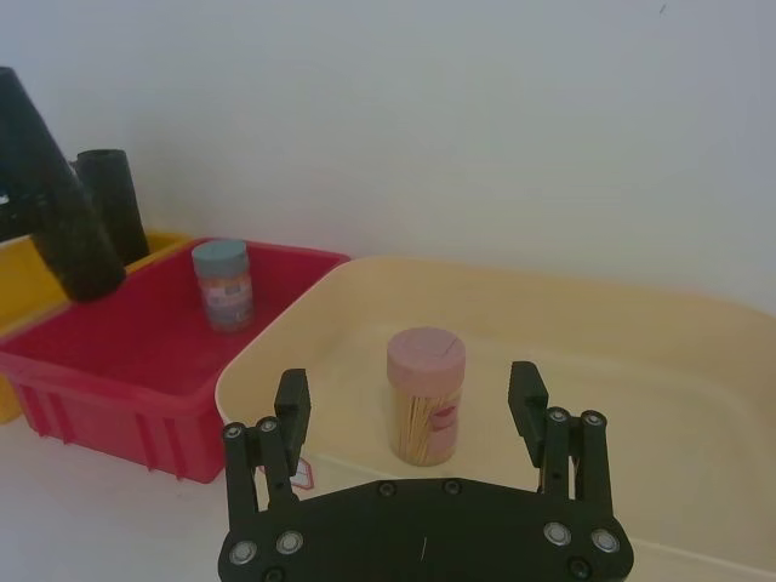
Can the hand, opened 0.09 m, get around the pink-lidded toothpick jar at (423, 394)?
Yes.
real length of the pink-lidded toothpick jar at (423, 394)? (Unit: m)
About 0.092 m.
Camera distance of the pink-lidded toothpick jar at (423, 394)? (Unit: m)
About 0.289 m.
